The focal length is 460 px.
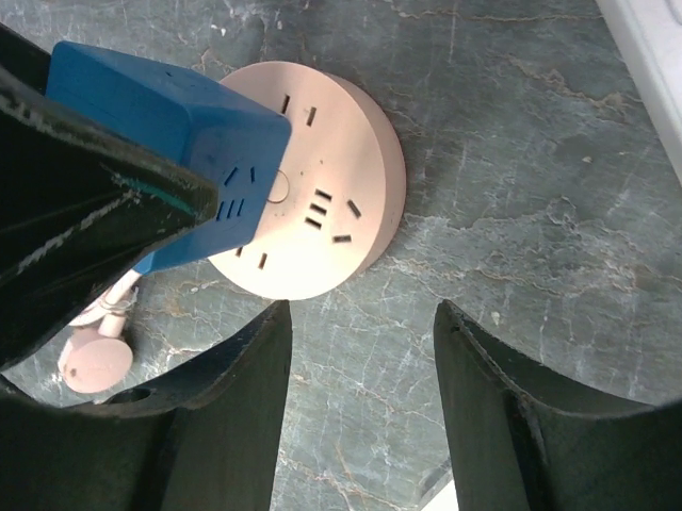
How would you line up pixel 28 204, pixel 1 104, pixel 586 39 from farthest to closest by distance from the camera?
pixel 586 39, pixel 28 204, pixel 1 104

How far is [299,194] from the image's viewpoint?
0.19 m

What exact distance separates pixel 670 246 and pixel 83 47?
0.709 ft

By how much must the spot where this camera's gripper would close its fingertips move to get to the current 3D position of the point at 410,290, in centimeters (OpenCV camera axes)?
(2.5, -0.1, 6.3)

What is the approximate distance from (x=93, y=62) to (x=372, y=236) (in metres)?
0.11

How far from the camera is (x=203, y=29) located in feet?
0.76

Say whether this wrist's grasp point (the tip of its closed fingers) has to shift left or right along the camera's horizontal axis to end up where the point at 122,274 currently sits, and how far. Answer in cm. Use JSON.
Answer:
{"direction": "left", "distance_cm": 6.8}

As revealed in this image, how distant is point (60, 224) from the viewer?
0.360ft

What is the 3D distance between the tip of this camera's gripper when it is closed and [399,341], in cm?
7.7

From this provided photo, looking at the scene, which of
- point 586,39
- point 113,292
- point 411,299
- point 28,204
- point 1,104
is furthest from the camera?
point 113,292

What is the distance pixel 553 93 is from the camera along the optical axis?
0.568 ft

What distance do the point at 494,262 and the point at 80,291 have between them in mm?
152

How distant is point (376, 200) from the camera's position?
0.590 feet

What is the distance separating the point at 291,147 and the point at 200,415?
0.450 ft

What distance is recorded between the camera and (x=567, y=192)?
0.18 m

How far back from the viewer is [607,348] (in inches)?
7.17

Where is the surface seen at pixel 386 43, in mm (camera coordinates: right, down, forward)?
(20, -91, 196)

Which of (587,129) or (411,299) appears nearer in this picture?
(587,129)

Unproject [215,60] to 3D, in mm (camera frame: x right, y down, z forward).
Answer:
(-61, -97, 231)

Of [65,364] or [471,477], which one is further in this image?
[65,364]

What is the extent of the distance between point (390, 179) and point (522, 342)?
3.59 inches

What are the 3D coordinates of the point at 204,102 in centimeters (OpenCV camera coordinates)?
(-4.3, -4.8, 14.7)

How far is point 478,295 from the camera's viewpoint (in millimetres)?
200

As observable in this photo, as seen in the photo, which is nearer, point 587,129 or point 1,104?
point 1,104

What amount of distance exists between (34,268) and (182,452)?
7.1cm

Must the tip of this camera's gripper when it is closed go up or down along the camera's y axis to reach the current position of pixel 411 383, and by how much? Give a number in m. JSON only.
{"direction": "down", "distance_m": 0.045}

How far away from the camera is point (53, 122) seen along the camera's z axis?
0.293ft
